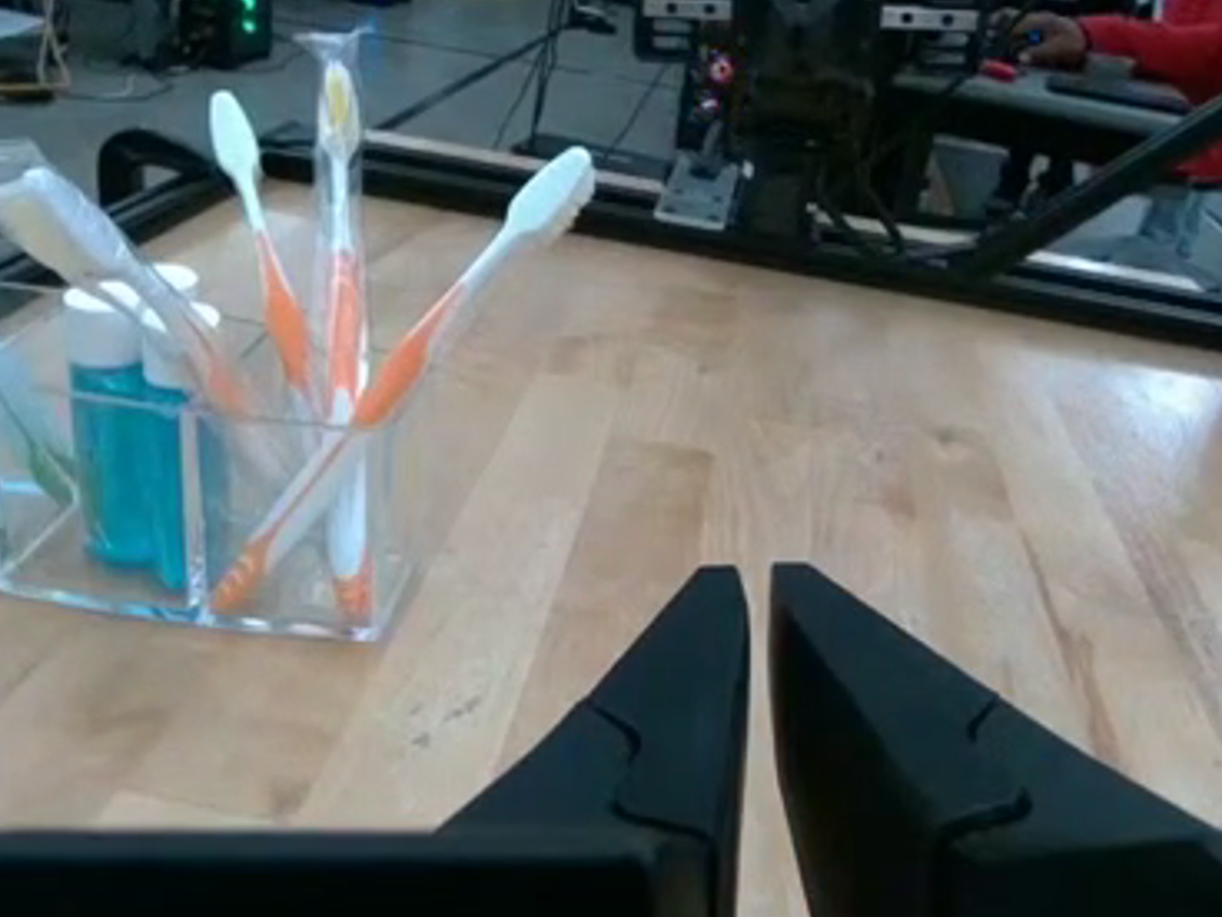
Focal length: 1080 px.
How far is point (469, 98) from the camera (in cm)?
451.0
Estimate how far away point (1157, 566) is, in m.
0.46
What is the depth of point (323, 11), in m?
5.57
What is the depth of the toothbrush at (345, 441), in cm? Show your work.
Physical size ≈ 18.2 cm
Endpoints: (213, 597), (587, 157)
Size in the image = √((587 - 213)² + (597 - 157)²) = 577 px
Depth = focal length · physical size / size in the image = 1080 · 18.2 / 577 = 34.1 cm
